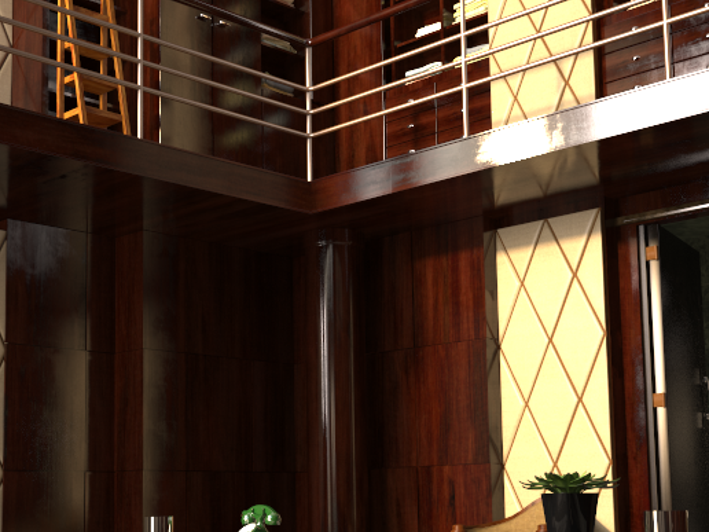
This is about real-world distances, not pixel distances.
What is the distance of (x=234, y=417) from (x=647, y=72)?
2709 millimetres

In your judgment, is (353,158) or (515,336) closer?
(515,336)

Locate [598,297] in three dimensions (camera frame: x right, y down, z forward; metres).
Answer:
(1.12, 0.15, 5.65)

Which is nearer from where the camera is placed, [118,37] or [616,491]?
[616,491]

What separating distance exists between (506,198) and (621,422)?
3.82ft

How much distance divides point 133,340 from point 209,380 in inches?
18.8

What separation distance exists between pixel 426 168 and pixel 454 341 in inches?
40.1

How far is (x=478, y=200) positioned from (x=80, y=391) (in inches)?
86.0

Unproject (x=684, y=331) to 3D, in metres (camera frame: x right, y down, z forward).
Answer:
(1.60, 0.32, 5.94)

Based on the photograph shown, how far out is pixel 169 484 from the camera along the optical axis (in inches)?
239

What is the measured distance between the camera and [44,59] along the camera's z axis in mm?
5010

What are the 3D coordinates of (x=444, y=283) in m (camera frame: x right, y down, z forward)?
(0.45, 0.09, 6.17)

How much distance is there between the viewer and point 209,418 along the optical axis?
249 inches

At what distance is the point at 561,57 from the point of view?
512 centimetres

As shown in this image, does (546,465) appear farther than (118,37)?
No

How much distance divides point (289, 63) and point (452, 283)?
1831mm

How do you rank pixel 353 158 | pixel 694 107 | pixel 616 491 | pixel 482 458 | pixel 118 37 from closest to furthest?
pixel 694 107, pixel 616 491, pixel 482 458, pixel 118 37, pixel 353 158

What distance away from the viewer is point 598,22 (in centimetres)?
594

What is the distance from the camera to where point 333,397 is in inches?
241

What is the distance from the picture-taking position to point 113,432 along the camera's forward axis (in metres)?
6.16

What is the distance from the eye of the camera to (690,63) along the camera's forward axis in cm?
557

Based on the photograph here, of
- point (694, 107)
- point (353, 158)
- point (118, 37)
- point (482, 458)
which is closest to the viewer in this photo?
point (694, 107)

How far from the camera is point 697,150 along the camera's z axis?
506 centimetres
